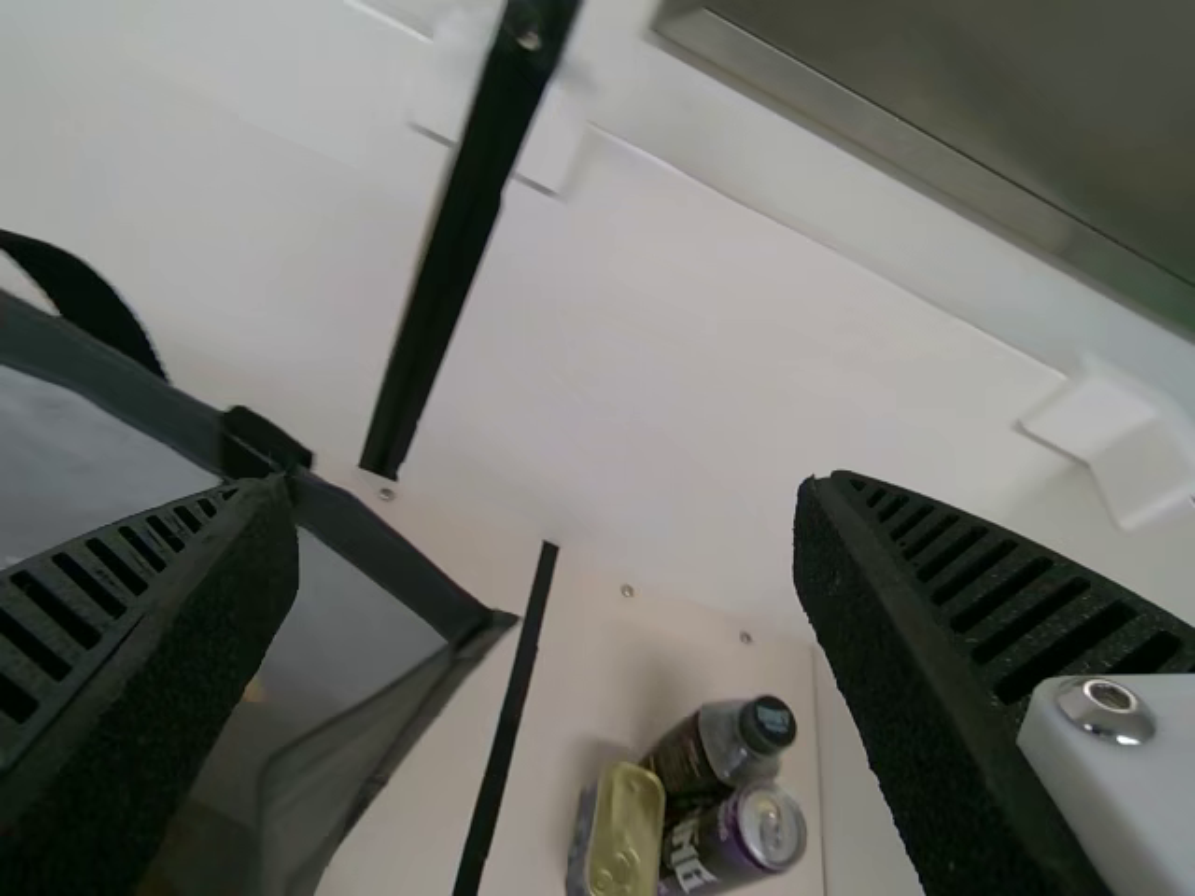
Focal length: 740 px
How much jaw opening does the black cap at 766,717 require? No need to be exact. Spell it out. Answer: four centimetres
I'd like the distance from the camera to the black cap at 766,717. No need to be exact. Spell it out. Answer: fifty-two centimetres
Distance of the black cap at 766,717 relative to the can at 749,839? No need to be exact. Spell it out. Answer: eight centimetres
